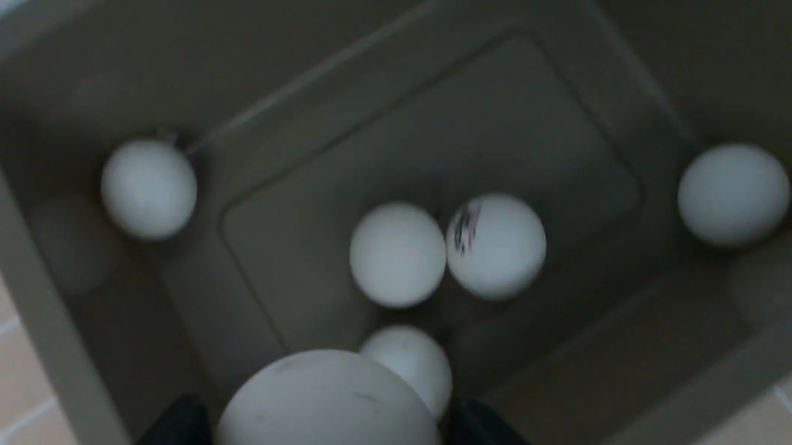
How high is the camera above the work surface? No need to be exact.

~29 centimeters

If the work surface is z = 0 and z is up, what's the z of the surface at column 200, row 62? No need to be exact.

~5 centimeters

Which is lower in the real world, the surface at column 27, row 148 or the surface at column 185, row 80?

The surface at column 185, row 80

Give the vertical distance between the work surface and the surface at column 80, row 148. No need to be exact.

~4 centimeters

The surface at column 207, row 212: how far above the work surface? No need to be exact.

~0 centimeters

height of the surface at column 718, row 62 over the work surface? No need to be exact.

~3 centimeters

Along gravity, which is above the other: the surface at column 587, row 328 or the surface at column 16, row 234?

The surface at column 16, row 234

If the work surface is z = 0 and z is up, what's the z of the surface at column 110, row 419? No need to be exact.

~9 centimeters

